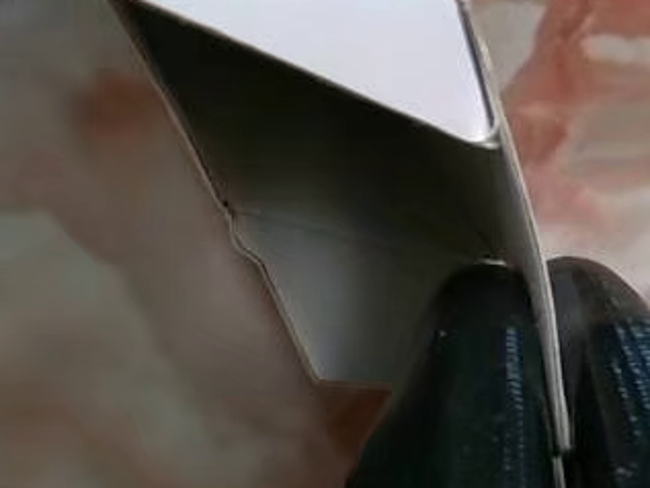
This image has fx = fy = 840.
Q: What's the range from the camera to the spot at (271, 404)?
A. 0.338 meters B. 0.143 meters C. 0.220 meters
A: B
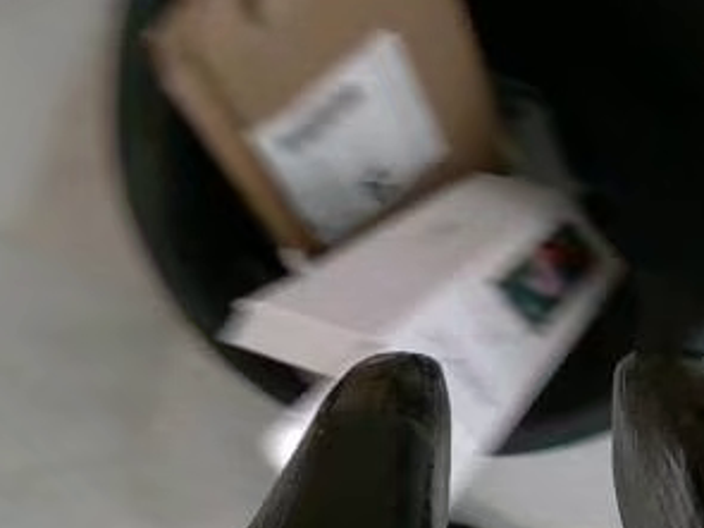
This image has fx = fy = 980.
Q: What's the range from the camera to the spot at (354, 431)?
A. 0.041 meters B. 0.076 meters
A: B
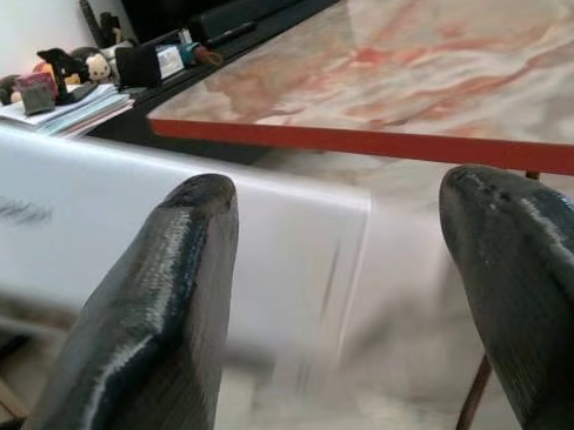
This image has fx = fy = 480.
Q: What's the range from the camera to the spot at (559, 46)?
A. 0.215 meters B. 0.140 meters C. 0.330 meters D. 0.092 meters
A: C
